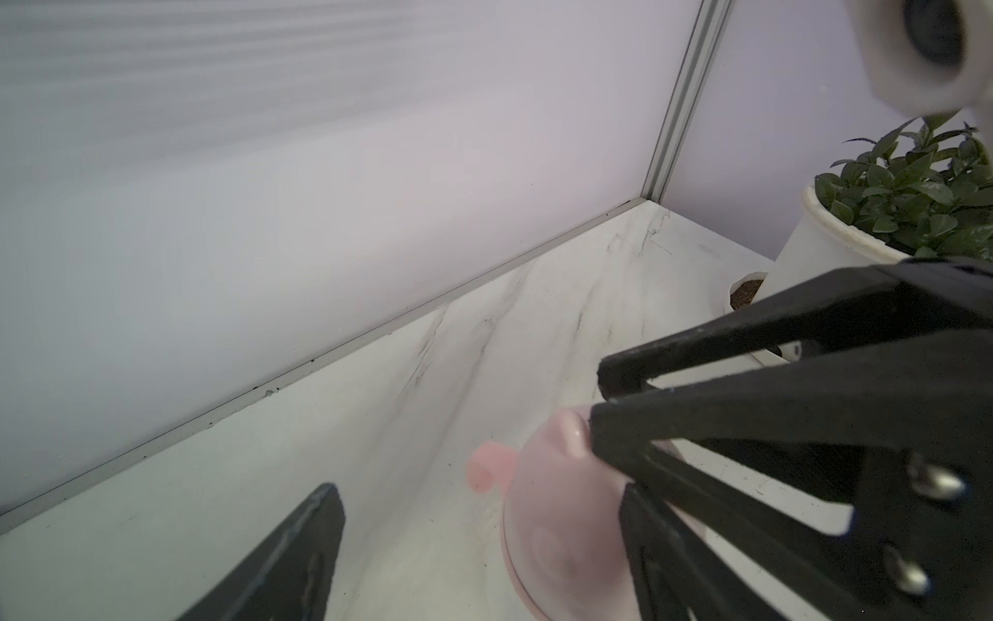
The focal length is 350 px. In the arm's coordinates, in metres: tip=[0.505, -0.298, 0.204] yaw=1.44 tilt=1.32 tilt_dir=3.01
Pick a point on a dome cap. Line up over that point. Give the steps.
Dome cap: at (559, 531)
Going straight down, the gripper lands: below the picture
Error right in the picture ~ 0.022 m
Error up in the picture ~ -0.001 m
Picture right, in the arm's axes = (cos(yaw), sin(yaw)) = (cos(1.44), sin(1.44)) = (0.130, 0.991)
Picture up, in the arm's axes = (-sin(yaw), cos(yaw)) = (-0.991, 0.130)
Move = error right * picture right + error up * picture up = 0.022 * (0.130, 0.991) + (-0.001) * (-0.991, 0.130) = (0.004, 0.022) m
New position = tip + move = (0.505, -0.298) + (0.004, 0.022) = (0.509, -0.276) m
Distance to move = sqrt(0.004**2 + 0.022**2) = 0.022 m
Lined up before moving (within 0.02 m)? 0.022 >= 0.02, so no
